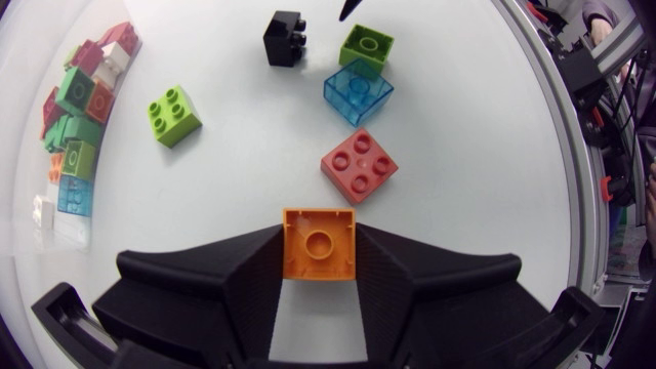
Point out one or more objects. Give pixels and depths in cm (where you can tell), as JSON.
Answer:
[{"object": "red brick", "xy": [359, 165], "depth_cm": 12.5}, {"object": "green brick", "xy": [368, 47], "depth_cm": 15.3}, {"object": "clear blue brick", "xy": [359, 90]}]

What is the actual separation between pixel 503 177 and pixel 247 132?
198mm

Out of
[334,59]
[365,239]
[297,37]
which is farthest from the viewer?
[334,59]

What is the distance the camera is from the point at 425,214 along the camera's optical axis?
13.6 cm

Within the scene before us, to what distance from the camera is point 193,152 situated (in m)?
0.144

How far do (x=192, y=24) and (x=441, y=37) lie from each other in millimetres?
250

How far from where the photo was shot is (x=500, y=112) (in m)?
0.158

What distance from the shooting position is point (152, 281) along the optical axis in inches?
1.42

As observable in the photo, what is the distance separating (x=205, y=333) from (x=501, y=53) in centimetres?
31.9

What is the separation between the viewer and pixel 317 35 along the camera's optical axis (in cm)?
17.2

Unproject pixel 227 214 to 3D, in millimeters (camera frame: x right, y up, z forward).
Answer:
(-56, -29, 134)

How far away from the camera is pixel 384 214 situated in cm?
13.5

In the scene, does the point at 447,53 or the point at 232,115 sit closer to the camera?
the point at 232,115

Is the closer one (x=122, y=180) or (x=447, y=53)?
(x=122, y=180)

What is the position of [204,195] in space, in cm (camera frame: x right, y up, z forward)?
(-7.3, -1.8, 13.6)

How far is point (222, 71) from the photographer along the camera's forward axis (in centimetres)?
16.2

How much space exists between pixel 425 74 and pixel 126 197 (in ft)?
0.845

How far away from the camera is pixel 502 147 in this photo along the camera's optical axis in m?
0.150
